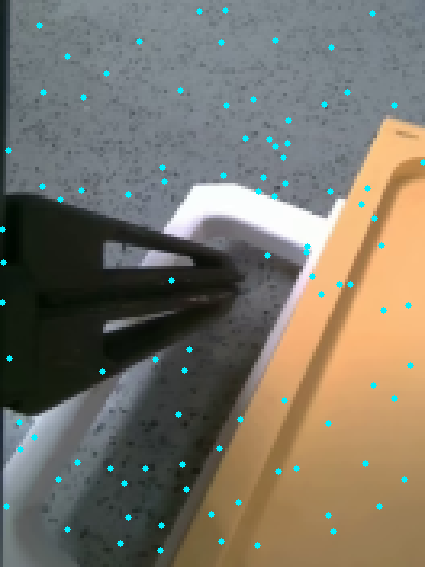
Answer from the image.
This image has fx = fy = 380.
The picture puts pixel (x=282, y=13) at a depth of 0.242 metres.
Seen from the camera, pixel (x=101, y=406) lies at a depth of 0.136 metres.
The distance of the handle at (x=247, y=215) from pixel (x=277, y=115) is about 0.101 metres.
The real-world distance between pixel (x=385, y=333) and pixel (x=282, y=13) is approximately 0.246 metres.
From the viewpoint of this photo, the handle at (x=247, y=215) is 0.140 metres away.
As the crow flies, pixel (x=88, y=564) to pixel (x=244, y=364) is 0.089 metres.
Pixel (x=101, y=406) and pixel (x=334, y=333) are 0.087 metres apart.
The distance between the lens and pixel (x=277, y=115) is 0.209 metres.
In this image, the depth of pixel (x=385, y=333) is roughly 0.088 metres.
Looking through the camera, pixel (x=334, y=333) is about 0.089 metres away.
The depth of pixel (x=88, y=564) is 0.141 metres.
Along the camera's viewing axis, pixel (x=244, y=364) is 0.162 metres out.
